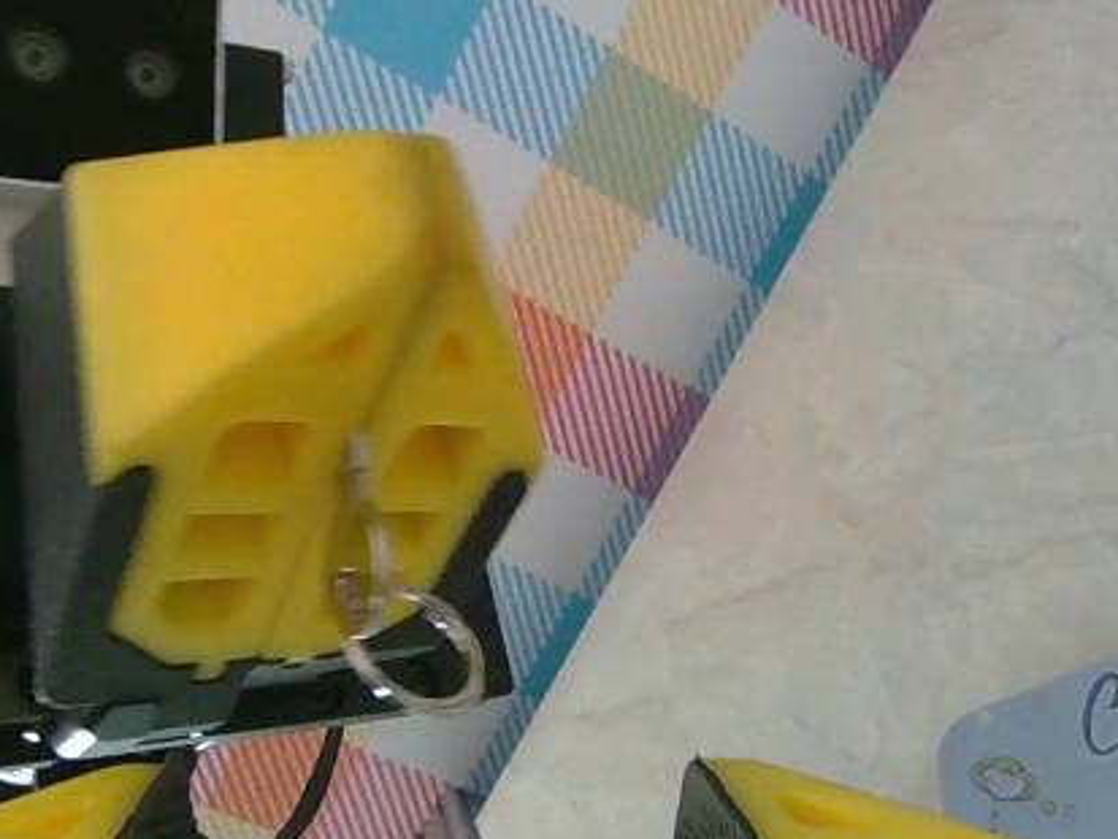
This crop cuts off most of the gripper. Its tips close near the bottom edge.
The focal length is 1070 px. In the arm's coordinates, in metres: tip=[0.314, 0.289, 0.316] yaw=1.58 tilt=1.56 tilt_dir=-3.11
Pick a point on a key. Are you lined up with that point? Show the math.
Key: pixel (380, 569)
Spot straight below the gripper: right of the picture
Error right in the picture ≈ 0.000 m
Error up in the picture ≈ 0.031 m
Picture right, in the arm's axes = (cos(yaw), sin(yaw)) = (cos(1.58), sin(1.58)) = (-0.009, 1.000)
Picture up, in the arm's axes = (-sin(yaw), cos(yaw)) = (-1.000, -0.009)
Move = error right × picture right + error up × picture up = 0.000 × (-0.009, 1.000) + 0.031 × (-1.000, -0.009) = (-0.031, 0.000) m
New position = tip + move = (0.314, 0.289) + (-0.031, 0.000) = (0.283, 0.289) m
Length of the move = √((-0.031)² + 0.000²) = 0.031 m
Lined up (within 0.02 m)? 0.031 ≥ 0.02, so no
